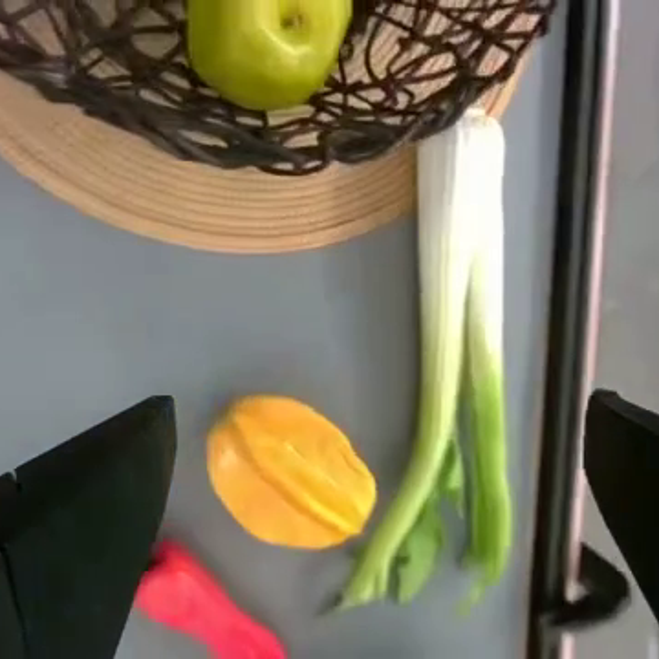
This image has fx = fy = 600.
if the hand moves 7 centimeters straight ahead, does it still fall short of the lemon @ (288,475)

Yep

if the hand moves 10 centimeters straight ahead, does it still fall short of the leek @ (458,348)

Yep

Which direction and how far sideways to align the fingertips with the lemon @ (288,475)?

Left 3.5 centimeters

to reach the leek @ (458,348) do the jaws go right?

Yep

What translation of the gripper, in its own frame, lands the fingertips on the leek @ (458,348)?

Right 6.3 centimeters; down 8.4 centimeters; forward 23.4 centimeters

